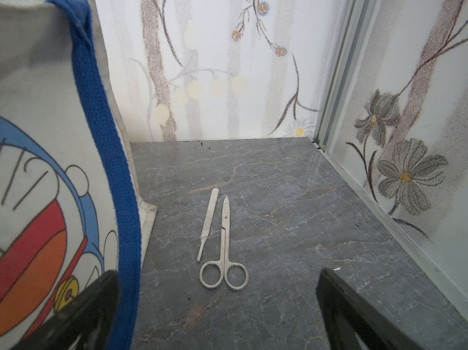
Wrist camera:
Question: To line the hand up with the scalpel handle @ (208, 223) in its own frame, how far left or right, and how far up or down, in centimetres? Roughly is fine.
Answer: 1 cm left and 10 cm down

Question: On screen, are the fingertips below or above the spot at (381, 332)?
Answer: above

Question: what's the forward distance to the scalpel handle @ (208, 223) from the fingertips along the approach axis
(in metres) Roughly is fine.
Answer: around 0.16 m

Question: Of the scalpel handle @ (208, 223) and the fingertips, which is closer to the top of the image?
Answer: the scalpel handle @ (208, 223)

